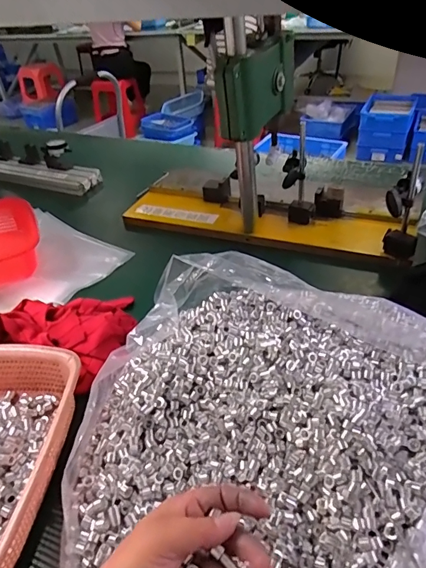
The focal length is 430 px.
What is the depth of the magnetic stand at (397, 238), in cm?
70.3
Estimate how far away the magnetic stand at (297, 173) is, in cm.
82.9
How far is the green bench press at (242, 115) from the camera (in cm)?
75.1
